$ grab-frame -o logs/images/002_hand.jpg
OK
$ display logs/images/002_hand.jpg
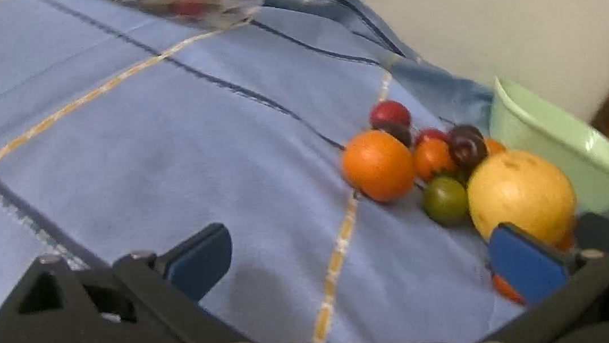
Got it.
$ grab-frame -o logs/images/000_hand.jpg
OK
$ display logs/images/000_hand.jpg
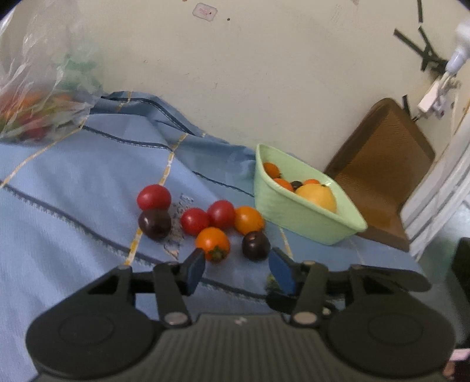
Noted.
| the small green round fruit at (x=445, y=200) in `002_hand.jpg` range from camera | 23.3 cm |
